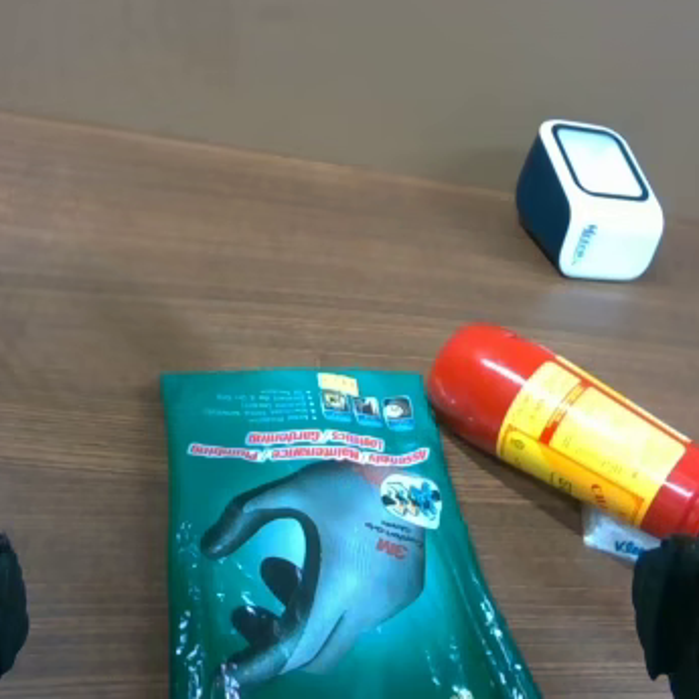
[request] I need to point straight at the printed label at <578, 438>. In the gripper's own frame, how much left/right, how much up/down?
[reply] Move the gripper 4.2 inches right and 3.9 inches down.
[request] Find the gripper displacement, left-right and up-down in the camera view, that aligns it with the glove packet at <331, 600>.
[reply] 0.1 inches left and 4.9 inches down.
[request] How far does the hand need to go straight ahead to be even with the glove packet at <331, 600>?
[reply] That'd be 4.2 inches.
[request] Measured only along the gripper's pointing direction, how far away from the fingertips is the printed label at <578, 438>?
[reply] 6.9 inches ahead.
